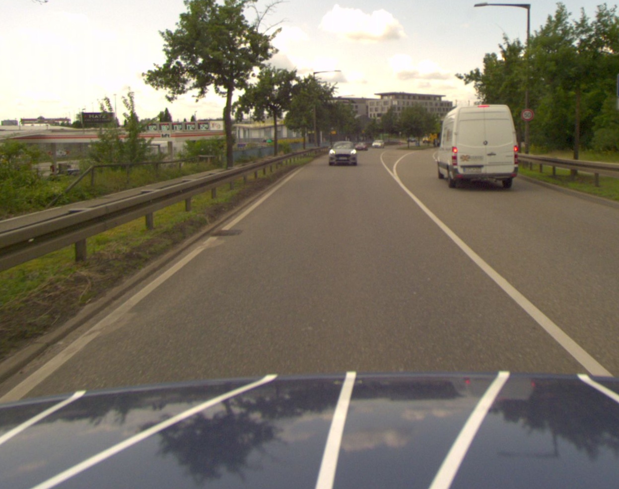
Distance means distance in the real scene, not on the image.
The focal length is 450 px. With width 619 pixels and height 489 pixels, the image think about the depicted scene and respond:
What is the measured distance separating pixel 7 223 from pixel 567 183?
1535 centimetres

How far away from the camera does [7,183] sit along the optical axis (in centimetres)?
1020

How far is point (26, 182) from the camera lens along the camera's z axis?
12051 mm

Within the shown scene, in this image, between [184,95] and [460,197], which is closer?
[460,197]

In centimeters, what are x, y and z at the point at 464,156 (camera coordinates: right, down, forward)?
(430, -237, 1191)

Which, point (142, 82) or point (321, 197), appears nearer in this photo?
point (321, 197)

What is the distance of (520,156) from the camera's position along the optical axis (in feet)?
36.9

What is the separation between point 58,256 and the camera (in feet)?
15.7

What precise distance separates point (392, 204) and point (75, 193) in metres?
8.33

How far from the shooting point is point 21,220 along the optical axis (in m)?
10.4

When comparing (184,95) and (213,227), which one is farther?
(184,95)

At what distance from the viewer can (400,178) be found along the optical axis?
63.0 feet

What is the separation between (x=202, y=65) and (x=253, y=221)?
27.2 ft

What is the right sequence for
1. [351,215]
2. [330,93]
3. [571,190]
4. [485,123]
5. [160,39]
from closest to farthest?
1. [351,215]
2. [485,123]
3. [571,190]
4. [160,39]
5. [330,93]

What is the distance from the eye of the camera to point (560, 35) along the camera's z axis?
14480mm

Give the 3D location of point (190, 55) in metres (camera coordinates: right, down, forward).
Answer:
(-3.77, -5.93, 13.84)

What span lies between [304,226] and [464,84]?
73.5 feet

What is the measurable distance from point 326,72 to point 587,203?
3690cm

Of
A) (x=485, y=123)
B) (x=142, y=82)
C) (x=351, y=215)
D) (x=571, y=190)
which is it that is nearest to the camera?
(x=351, y=215)

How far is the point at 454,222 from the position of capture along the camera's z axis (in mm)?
8930

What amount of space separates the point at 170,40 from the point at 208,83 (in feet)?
6.36

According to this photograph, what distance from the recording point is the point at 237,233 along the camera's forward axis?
8563 mm

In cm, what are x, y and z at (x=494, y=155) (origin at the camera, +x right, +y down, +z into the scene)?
(487, -229, 1127)
